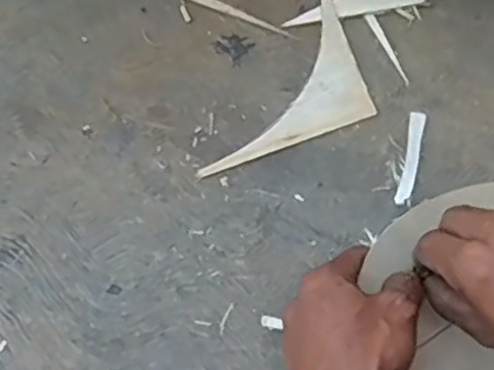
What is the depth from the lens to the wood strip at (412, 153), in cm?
53.5
